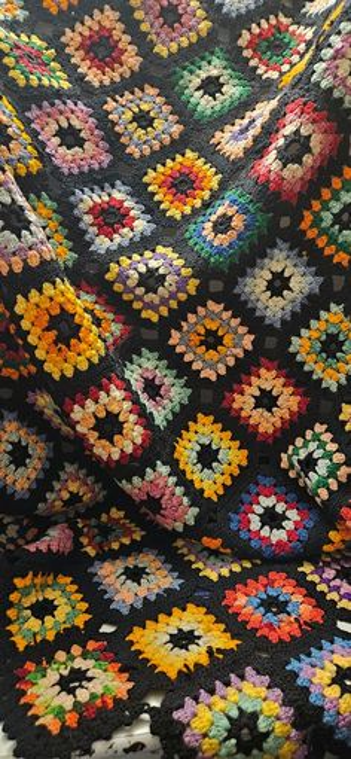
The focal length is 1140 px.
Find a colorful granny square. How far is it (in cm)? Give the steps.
Position in the image: (67, 697)
Opposite edges: (21, 703), (125, 671)
Size in pixels = √((125 - 21)² + (703 - 671)²) = 109 px
Actual size ≈ 9.5 cm
Distance = focal length · actual size / size in pixels = 1140 · 9.5 / 109 = 99.4 cm
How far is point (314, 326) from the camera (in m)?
1.176
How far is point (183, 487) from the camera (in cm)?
118.0
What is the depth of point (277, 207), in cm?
115.8
